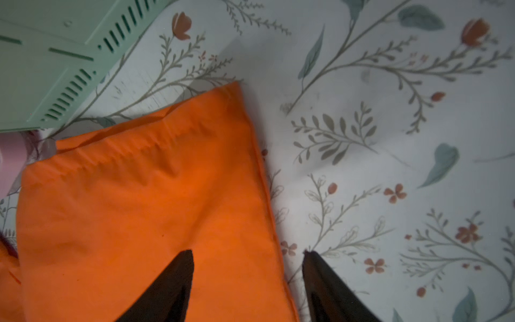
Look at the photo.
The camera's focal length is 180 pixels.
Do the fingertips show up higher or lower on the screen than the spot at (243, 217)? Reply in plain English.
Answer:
The fingertips are lower in the image.
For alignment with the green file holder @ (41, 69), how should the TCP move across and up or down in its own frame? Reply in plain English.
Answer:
In gripper coordinates, pointing the fingers straight at the green file holder @ (41, 69) calls for a shift of 0.121 metres to the left and 0.084 metres up.
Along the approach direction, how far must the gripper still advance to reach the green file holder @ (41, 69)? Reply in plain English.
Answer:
In the pointing direction, the distance still to close between the jaws and the green file holder @ (41, 69) is 0.050 metres.
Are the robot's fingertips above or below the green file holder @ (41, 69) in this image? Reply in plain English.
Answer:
The robot's fingertips appear below the green file holder @ (41, 69) in the image.
